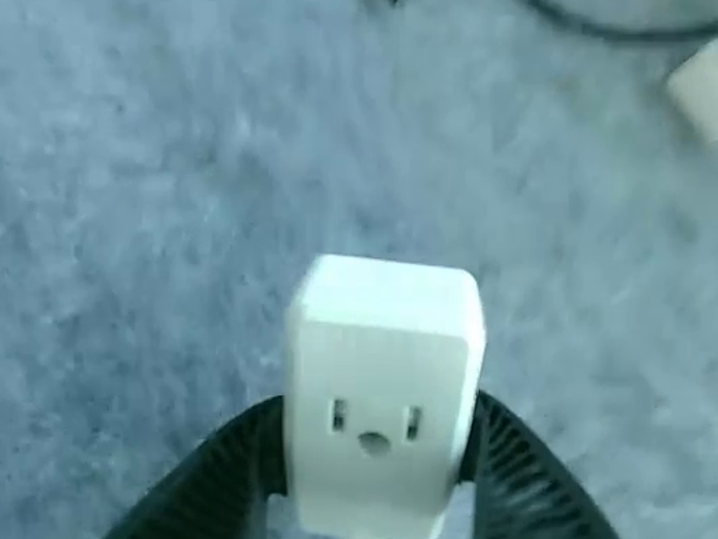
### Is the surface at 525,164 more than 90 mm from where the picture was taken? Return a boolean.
True

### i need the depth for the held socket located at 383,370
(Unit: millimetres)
Its depth is about 100 mm.

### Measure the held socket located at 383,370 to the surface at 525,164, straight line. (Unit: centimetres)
That's roughly 11.6 cm.

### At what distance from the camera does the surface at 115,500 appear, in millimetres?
That's 135 mm.

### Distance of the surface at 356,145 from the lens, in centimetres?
The depth is 17.7 cm.

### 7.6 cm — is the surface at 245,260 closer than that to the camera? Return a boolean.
False

